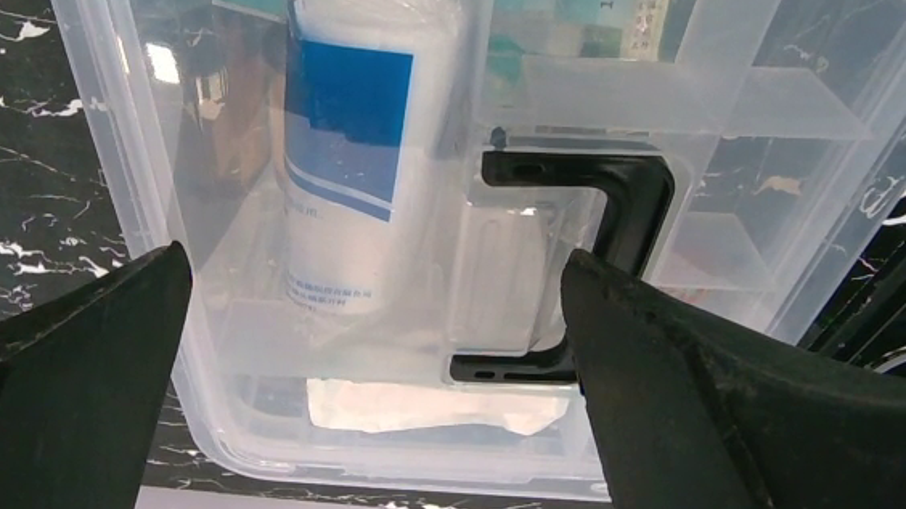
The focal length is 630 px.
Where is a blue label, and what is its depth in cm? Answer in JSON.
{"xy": [347, 93], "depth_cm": 11.8}
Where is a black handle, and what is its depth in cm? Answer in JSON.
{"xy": [636, 183], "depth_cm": 12.9}
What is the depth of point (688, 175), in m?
0.130
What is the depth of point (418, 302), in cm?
15.5
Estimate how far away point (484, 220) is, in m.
0.138
